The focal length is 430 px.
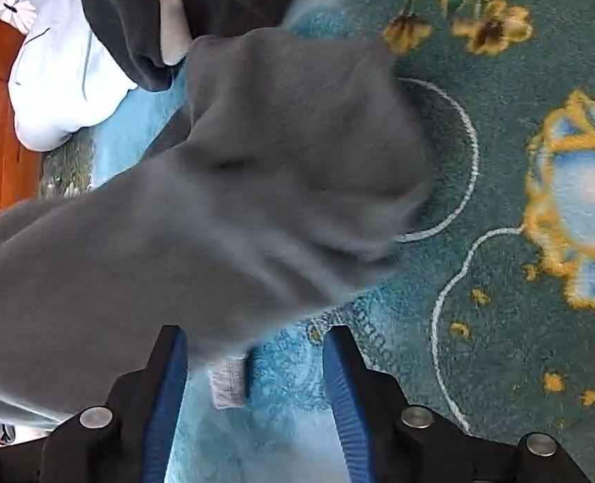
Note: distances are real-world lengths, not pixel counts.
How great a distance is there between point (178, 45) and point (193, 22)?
1.09 inches

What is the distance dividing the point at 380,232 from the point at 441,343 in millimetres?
65

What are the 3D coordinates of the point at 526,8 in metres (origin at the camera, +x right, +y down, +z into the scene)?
(0.113, -0.109, 0.163)

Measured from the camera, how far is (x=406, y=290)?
22.3 cm

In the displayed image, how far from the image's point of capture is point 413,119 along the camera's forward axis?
8.20 inches

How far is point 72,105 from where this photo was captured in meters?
0.579

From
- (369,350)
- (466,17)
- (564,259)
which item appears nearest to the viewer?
(564,259)

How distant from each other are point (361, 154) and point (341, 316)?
10.0 cm

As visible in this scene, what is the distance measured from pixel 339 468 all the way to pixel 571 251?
0.622ft

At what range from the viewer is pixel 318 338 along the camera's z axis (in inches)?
10.61

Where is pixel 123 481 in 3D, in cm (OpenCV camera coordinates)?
(-2.9, 4.3, 6.3)

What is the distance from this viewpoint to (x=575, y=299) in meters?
0.155

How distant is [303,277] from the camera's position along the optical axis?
0.213 metres

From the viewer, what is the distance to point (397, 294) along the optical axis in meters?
0.227

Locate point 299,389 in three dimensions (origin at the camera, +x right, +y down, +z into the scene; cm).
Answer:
(0.3, 10.1, 28.1)

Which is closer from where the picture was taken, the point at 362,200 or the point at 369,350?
the point at 362,200

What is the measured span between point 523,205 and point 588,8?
9.9cm

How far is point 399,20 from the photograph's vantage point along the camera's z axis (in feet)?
0.723

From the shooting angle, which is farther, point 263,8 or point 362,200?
point 263,8

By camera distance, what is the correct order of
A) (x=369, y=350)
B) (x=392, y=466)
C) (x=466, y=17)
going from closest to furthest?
(x=392, y=466) < (x=466, y=17) < (x=369, y=350)

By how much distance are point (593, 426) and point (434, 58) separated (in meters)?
0.195

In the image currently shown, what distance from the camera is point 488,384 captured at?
0.600 ft

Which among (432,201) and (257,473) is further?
(257,473)
